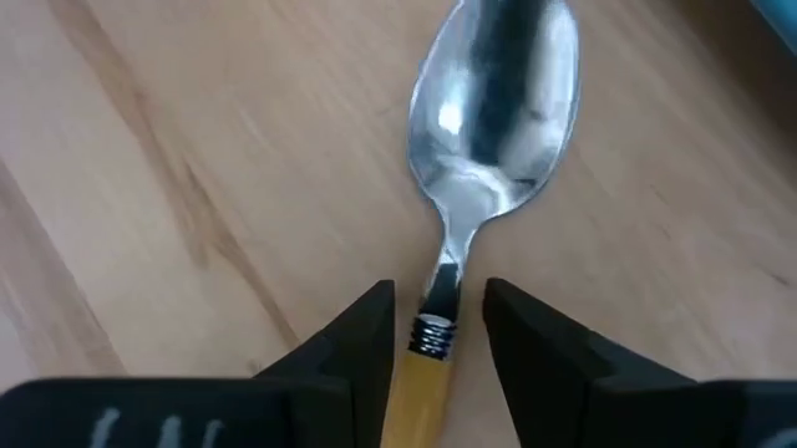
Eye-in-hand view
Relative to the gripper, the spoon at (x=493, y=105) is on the right.
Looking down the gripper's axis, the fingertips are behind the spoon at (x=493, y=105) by 0.9 cm.
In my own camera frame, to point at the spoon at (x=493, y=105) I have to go up.
